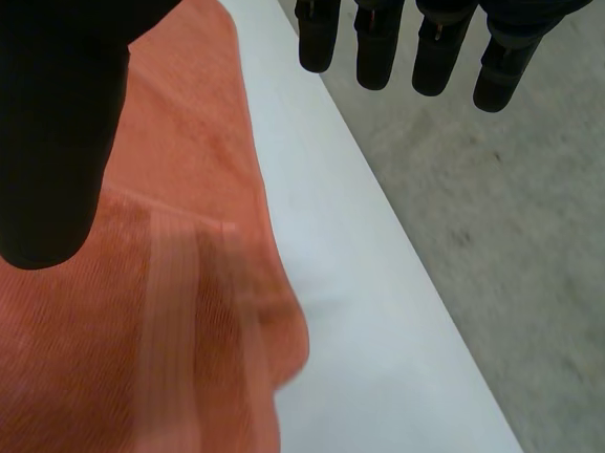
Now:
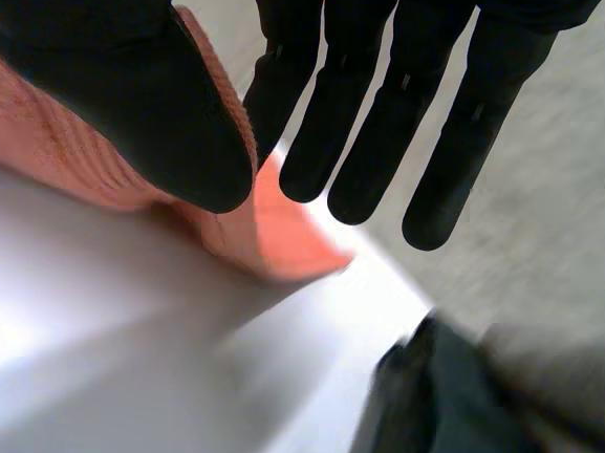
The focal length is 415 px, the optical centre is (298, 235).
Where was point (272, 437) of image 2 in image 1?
out of view
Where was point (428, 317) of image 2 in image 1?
out of view
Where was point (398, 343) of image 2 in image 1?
out of view
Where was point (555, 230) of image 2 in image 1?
out of view
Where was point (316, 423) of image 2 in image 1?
out of view
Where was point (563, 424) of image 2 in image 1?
out of view
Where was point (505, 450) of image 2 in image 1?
out of view
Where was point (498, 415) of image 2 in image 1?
out of view
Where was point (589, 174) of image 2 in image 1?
out of view
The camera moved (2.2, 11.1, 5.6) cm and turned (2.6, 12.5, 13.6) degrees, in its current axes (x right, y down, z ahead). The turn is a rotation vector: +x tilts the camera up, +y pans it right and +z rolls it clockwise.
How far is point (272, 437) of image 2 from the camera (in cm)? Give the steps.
Match in image 1: out of view, so can't triangulate
Depth by eye ≈ 20.3 cm
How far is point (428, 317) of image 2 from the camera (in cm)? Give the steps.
Match in image 1: out of view, so can't triangulate
Depth by eye ≈ 27.6 cm
